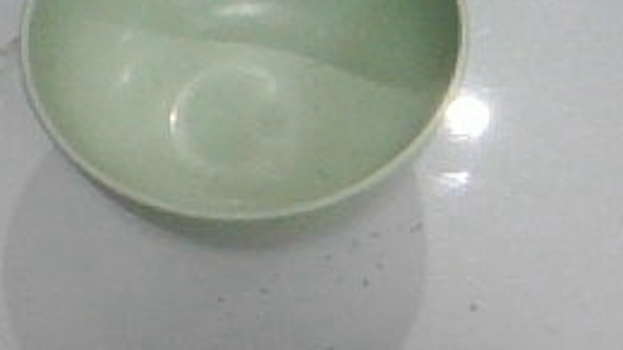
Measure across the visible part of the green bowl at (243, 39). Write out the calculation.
Real size ≈ 12.8 cm
Edge pixels: (22, 41), (463, 41)
Apparent size = 463 − 22 = 441 px
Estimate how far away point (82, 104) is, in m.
0.366
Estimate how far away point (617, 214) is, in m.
0.383
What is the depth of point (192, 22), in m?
0.402
